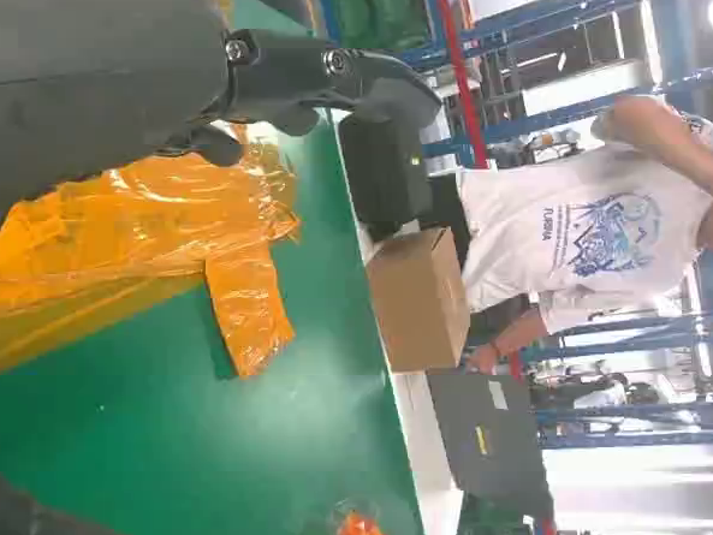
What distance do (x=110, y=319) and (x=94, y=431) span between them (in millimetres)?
76

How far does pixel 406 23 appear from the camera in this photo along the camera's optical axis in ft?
7.657

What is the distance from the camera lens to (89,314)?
0.338 meters

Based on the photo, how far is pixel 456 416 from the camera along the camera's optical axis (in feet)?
3.598

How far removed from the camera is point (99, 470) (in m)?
0.325

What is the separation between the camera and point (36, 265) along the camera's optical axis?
300 mm

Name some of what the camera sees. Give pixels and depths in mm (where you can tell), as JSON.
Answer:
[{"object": "cardboard box", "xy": [419, 297], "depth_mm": 875}, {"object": "white shirt", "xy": [589, 236]}, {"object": "yellow sheet", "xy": [120, 241]}]

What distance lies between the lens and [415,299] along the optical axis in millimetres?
877

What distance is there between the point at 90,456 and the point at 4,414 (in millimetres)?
66

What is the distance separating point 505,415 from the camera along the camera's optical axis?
3.362 feet

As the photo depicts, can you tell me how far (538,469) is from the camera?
3.359 ft

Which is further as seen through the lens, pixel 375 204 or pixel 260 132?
pixel 375 204

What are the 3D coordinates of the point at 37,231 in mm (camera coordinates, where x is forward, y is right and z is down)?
(304, -197, -22)

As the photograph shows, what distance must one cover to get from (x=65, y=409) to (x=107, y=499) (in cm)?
6.8

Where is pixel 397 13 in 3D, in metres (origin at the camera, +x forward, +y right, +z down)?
(2.336, 0.183, -1.154)

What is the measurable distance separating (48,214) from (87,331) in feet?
0.266
